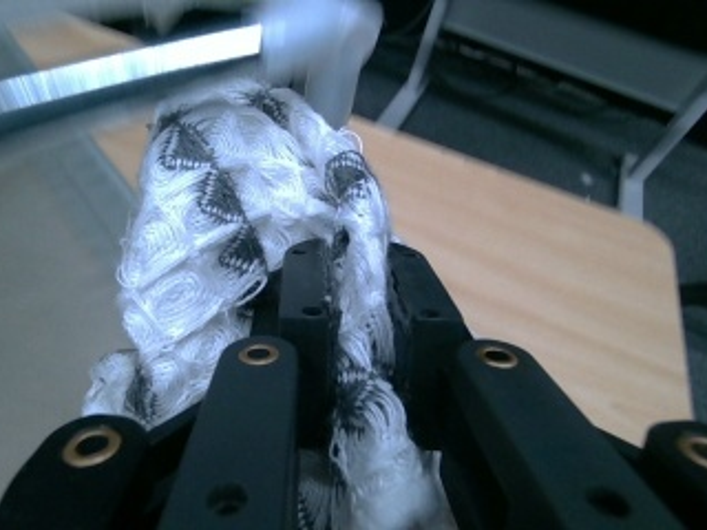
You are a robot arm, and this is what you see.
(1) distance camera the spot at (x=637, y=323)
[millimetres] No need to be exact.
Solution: 327
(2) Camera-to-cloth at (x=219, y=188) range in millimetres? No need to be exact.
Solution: 102
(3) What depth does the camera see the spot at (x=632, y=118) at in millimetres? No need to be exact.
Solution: 1793
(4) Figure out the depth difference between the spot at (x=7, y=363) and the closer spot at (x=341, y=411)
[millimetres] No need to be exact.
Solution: 142
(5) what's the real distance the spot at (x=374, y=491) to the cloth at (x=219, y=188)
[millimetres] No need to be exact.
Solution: 66
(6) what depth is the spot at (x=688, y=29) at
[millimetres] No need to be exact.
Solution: 1272
